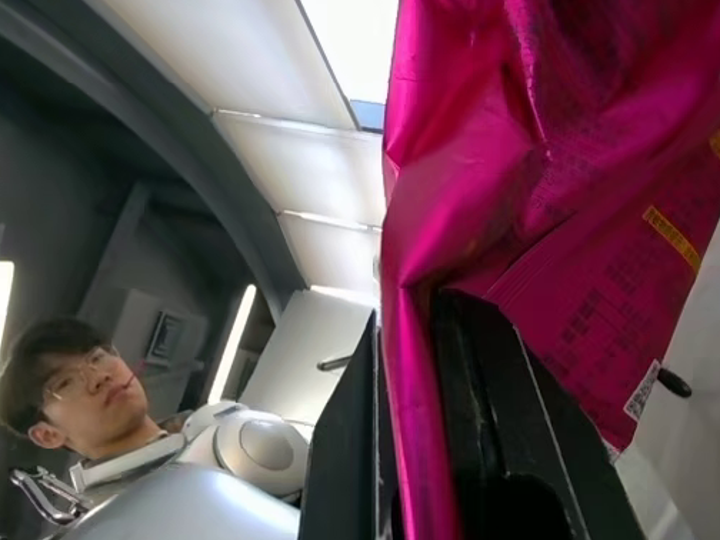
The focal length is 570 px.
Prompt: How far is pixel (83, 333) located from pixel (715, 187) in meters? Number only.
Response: 0.972

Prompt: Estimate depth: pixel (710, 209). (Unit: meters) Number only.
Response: 0.139

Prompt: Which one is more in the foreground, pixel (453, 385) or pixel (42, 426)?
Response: pixel (453, 385)

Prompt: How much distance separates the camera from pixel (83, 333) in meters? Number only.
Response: 0.934

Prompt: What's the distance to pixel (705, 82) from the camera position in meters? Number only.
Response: 0.118

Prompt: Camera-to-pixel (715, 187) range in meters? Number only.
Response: 0.139

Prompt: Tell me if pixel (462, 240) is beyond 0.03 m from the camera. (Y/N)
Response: Y

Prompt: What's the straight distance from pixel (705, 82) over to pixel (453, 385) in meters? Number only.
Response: 0.096

